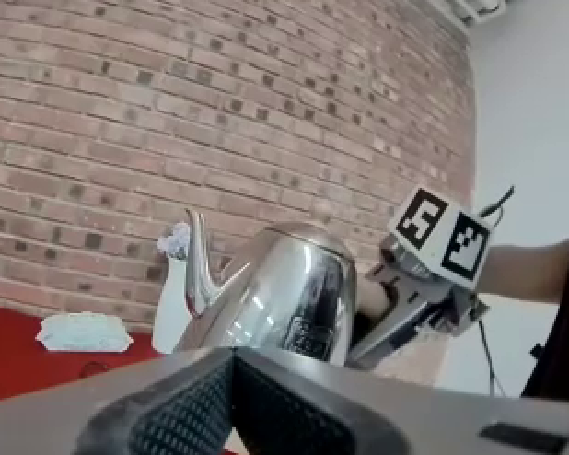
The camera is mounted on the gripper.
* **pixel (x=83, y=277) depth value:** 604 millimeters
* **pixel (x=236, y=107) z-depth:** 779 millimeters
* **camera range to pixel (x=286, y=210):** 883 millimeters
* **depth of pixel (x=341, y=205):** 990 millimeters
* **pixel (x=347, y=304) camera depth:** 246 millimeters
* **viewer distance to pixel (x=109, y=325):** 549 millimeters
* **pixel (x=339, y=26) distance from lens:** 962 millimeters
